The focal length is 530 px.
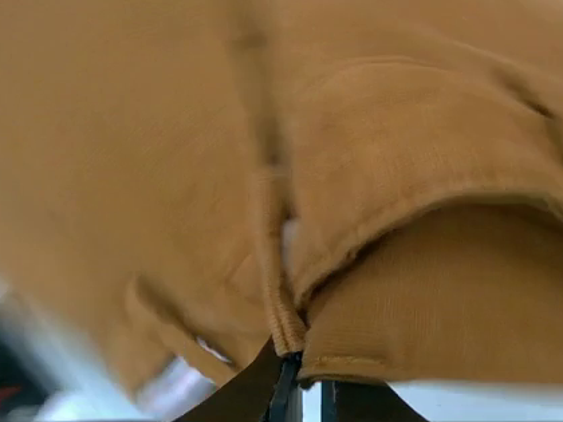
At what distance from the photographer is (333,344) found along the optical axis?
0.372ft

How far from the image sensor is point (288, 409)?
8.2cm

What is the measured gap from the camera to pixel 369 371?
0.321 feet

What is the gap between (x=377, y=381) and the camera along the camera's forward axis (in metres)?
0.095

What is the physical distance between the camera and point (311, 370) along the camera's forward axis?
9.9 cm
